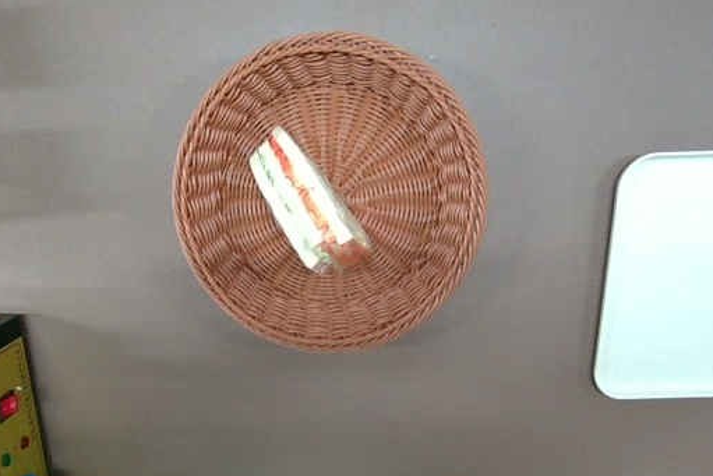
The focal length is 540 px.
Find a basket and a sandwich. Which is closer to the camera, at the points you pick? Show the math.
Basket: at (419, 275), depth ≈ 55.7 cm
Sandwich: at (309, 204), depth ≈ 46.1 cm
Depths: 46.1 < 55.7
Answer: sandwich
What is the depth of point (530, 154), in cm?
54.0
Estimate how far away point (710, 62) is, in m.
0.508
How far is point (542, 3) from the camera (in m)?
0.498
